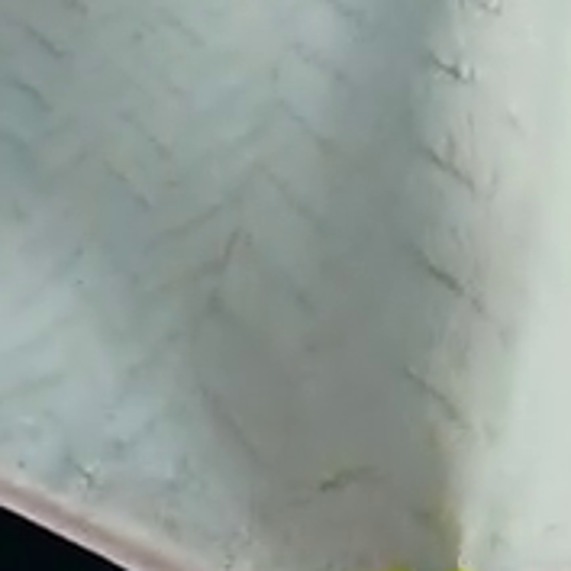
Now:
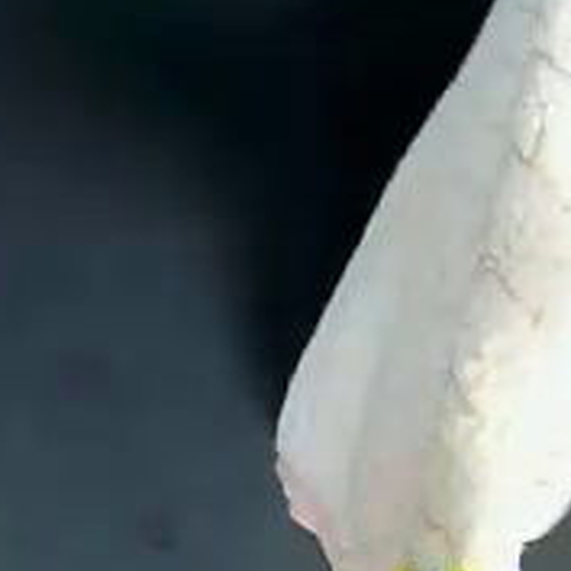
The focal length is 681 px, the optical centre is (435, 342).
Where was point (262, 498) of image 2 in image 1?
out of view
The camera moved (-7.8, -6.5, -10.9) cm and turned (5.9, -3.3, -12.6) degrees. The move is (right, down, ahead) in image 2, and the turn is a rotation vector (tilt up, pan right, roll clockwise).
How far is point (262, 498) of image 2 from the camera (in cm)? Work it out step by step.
Match in image 1: out of view, so can't triangulate
Depth ≈ 32.0 cm
